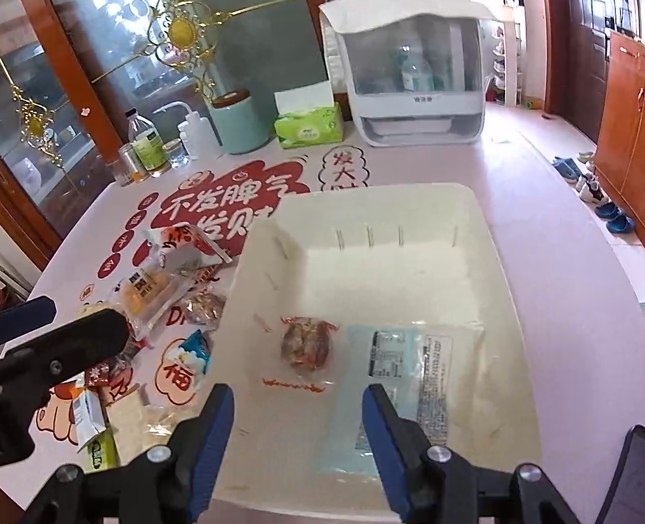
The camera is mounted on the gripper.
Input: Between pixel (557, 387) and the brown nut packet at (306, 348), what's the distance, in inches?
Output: About 10.2 inches.
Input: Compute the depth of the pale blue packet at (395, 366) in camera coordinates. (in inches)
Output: About 10.3 inches.
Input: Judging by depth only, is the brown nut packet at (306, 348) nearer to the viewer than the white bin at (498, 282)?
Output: Nope.
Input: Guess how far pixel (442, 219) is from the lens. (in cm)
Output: About 36.4 centimetres.
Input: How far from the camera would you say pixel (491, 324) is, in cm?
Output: About 26.2 centimetres.
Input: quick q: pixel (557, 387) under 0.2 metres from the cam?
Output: Nope.
